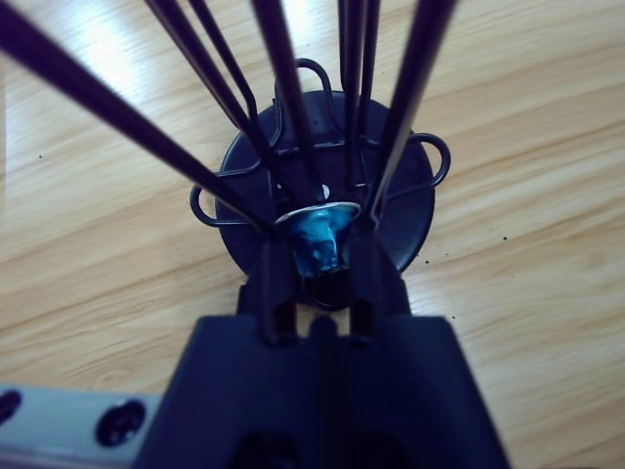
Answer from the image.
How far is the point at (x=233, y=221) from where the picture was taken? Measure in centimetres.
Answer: 13.9
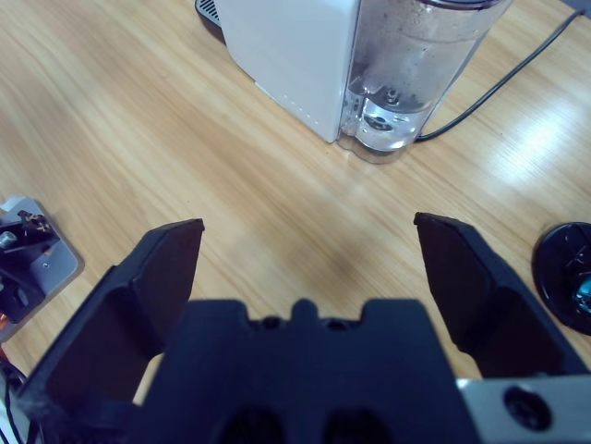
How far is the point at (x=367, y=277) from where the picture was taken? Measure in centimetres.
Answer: 26.5
